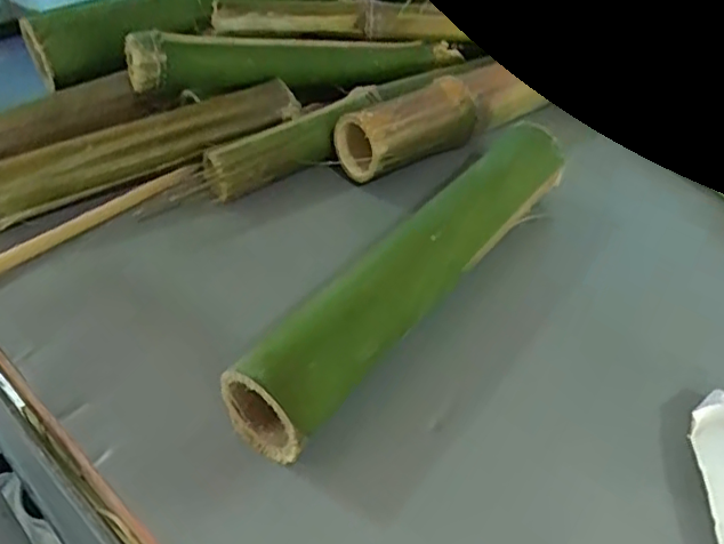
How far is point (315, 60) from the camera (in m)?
0.33
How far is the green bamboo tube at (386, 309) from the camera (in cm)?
23.6
